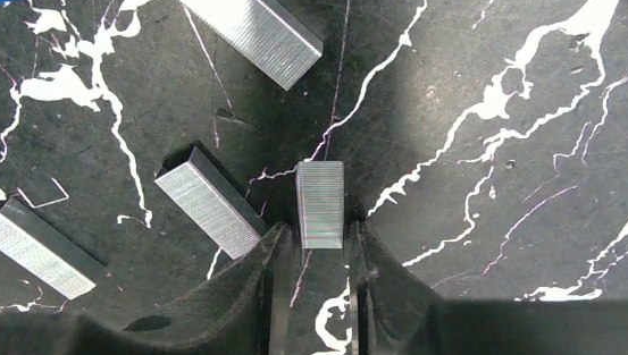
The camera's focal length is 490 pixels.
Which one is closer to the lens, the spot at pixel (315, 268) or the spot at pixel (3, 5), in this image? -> the spot at pixel (3, 5)
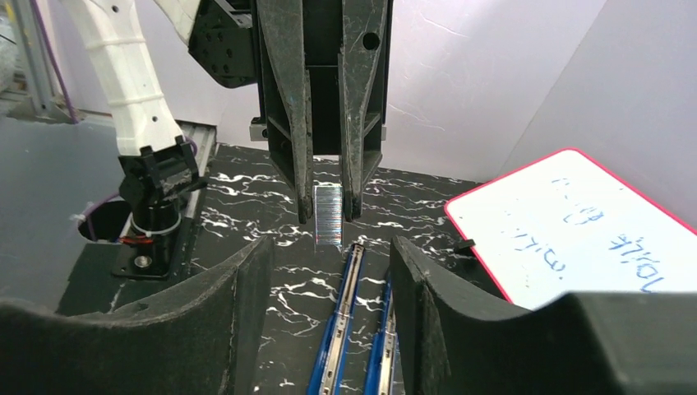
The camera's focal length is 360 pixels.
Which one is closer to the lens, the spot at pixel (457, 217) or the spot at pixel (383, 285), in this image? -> the spot at pixel (383, 285)
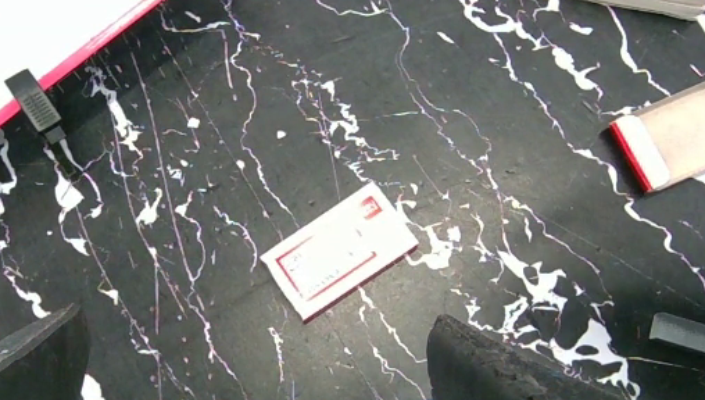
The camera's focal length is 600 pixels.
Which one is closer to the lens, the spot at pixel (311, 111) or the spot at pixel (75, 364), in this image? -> the spot at pixel (75, 364)
